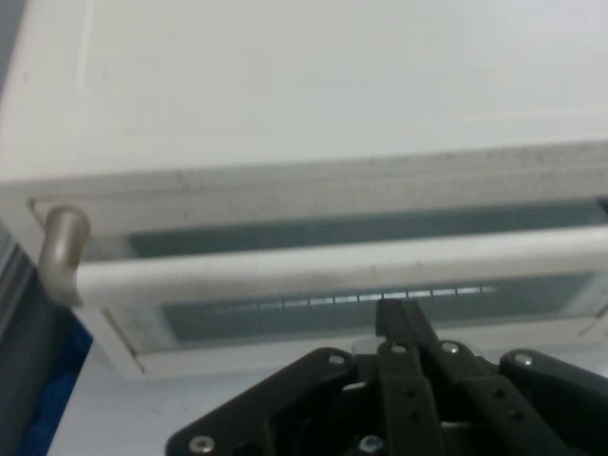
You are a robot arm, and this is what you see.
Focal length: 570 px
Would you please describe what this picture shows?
A black gripper is in front of a white appliance that looks like a toaster oven, with a glass door and a long white handle, standing on a pale surface with something blue at the lower left.
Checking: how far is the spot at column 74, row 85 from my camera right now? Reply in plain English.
Its depth is about 0.307 meters.
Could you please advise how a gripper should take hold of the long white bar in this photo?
Close the jaws around the bar from above and below, near its middle, so that they grip across its narrow side.
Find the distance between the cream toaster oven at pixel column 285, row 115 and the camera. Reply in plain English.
Looks like 0.295 meters.
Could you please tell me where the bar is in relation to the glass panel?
The bar runs across the front of the glass panel.
